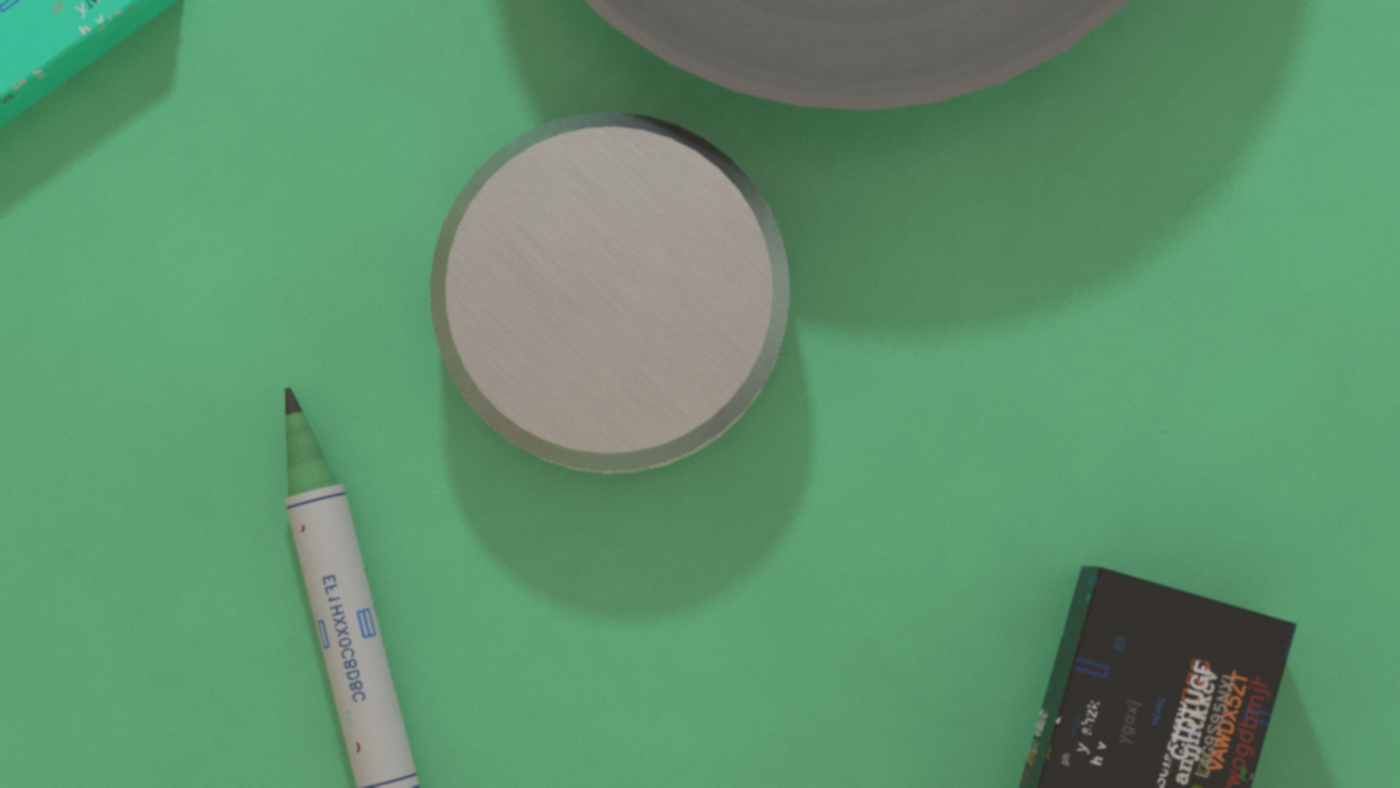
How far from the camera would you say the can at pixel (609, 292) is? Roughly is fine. 840 millimeters
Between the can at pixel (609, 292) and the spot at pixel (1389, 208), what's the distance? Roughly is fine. 195 millimeters
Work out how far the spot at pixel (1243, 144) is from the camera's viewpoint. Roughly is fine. 877 millimeters
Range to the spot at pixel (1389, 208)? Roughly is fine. 876 millimeters
